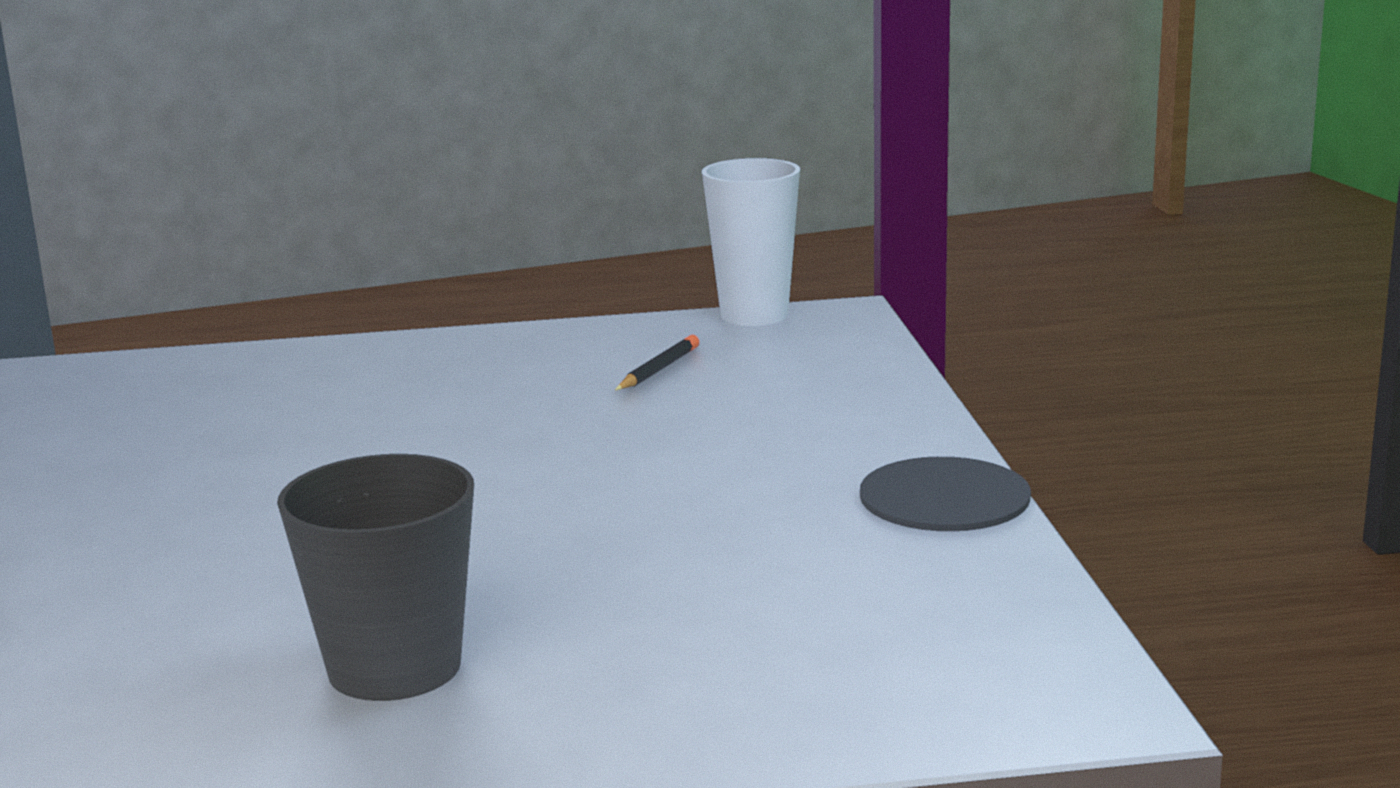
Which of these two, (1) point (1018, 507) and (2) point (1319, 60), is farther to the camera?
(2) point (1319, 60)

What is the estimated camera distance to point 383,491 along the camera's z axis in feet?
2.811

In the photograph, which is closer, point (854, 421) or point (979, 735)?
point (979, 735)

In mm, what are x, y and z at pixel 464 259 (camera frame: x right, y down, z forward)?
(-501, -286, 3953)

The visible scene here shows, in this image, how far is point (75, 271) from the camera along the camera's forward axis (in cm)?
371.1

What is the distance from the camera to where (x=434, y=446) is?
43.20 inches

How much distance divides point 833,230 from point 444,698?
11.279 ft

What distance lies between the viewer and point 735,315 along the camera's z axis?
1.286 m

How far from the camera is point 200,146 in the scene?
3.707 m

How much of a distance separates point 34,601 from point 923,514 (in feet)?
1.484

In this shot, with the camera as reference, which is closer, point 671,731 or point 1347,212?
point 671,731

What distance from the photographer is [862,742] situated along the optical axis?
0.774 m

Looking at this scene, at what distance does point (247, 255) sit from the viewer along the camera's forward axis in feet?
12.491

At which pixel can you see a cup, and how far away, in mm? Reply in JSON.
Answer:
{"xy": [386, 574], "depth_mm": 788}

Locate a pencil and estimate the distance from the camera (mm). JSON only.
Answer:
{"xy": [659, 362], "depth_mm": 1201}

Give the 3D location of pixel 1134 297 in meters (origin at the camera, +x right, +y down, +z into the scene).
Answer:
(0.858, -0.191, 3.671)

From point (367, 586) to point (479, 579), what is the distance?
0.144 metres

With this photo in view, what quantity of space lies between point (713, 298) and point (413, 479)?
2.914 m

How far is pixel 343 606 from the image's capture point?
79.7 centimetres
